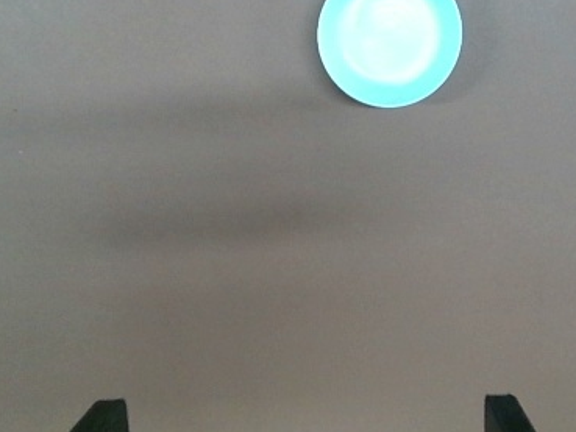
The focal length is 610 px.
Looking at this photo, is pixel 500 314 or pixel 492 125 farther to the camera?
pixel 500 314

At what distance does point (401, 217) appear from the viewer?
0.589 meters

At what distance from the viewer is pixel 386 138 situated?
565 millimetres

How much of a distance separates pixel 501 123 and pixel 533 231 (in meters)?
0.113

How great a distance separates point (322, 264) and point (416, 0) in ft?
0.887

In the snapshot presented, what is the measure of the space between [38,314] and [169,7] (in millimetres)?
360

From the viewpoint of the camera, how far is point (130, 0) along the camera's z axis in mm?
558

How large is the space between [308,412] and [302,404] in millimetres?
12

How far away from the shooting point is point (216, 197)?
610 millimetres

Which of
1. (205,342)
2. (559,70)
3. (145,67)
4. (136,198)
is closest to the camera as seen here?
(559,70)

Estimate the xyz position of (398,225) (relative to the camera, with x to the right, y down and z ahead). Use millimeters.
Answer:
(110, 9, 592)

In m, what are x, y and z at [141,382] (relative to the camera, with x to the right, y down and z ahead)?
(-0.160, 0.184, 0.693)

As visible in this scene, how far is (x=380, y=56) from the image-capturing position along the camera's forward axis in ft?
1.770

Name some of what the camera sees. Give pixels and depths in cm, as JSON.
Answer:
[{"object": "blue bowl", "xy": [389, 30], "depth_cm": 53.0}]

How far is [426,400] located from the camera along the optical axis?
65.2cm

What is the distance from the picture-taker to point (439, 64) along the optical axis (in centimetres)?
52.6

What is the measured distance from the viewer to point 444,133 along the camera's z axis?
1.822ft
